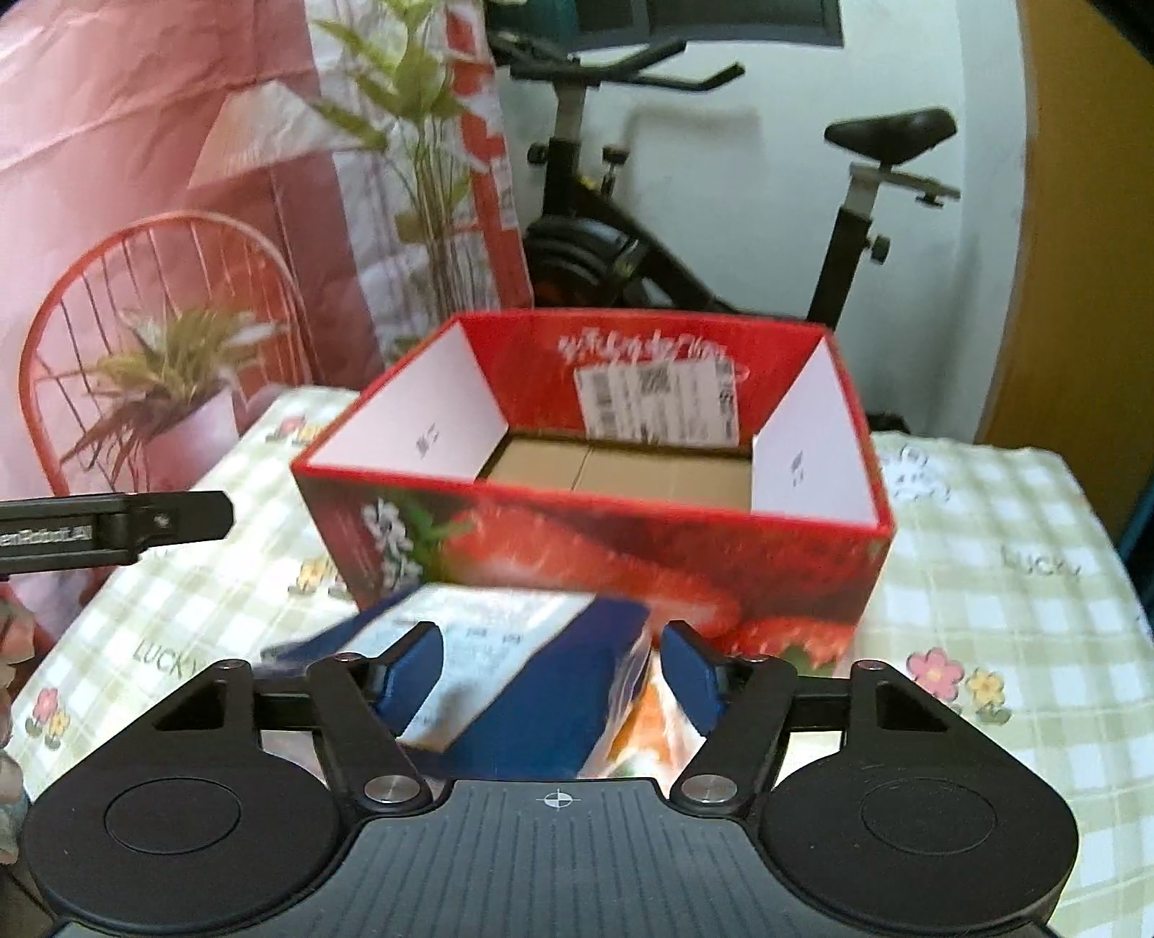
Work out how long the paper label at pixel <647, 402> is. Round it. approximately 13 cm
Judging from the image, how far is the paper label at pixel <647, 402> from the exercise bike at pixel <586, 252>? Round it. approximately 74 cm
Depth check: which is nearer the camera, the exercise bike or the paper label at pixel <647, 402>? the paper label
Please tell me the depth of the box at pixel <691, 467> as seen from the camera. Round it. approximately 44 cm
